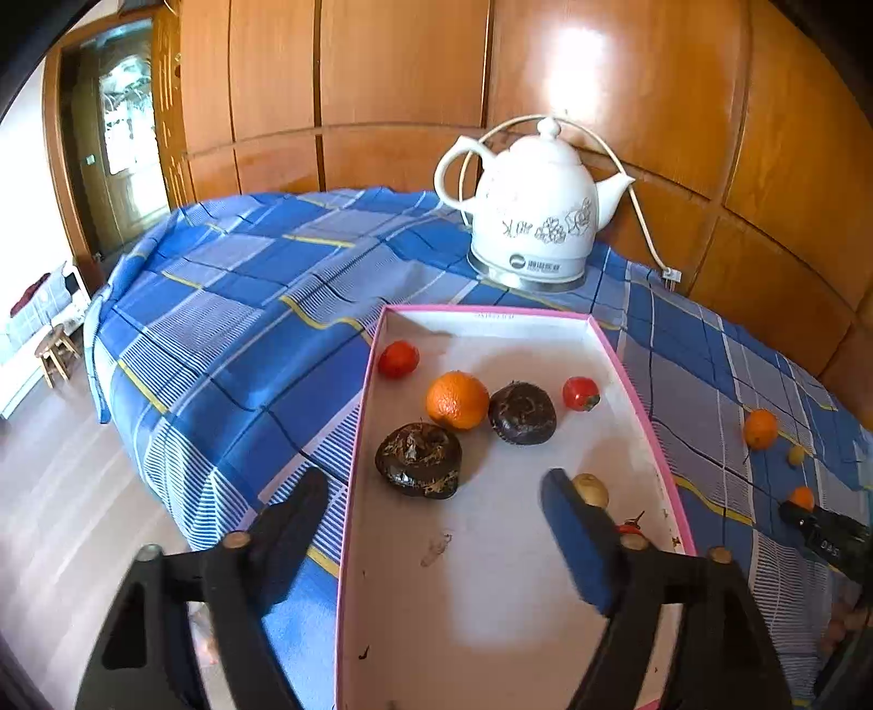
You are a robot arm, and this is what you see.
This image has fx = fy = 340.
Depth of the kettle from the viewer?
The distance between the camera and the kettle comes out to 29.7 centimeters.
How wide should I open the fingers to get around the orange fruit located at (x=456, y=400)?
Side to side, the width of the orange fruit located at (x=456, y=400) is about 3.8 centimeters.
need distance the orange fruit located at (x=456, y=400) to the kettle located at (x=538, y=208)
A string stretched from the orange fruit located at (x=456, y=400) to the kettle located at (x=538, y=208) would measure 23.0 centimeters.
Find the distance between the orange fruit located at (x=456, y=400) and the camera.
In this image, the depth of the orange fruit located at (x=456, y=400) is roughly 20.0 centimeters.
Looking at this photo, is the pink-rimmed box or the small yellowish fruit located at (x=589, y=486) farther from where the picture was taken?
Of the pink-rimmed box and the small yellowish fruit located at (x=589, y=486), the camera is farther from the small yellowish fruit.
